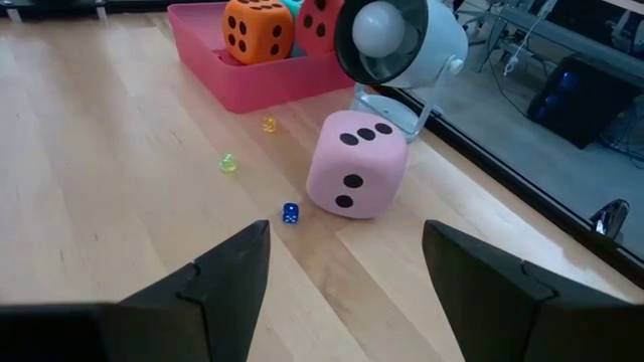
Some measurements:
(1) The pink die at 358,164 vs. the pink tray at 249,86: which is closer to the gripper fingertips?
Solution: pink die
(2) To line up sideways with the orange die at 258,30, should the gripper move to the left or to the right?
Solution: left
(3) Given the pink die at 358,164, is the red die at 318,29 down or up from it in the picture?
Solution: up
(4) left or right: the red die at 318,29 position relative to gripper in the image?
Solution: left
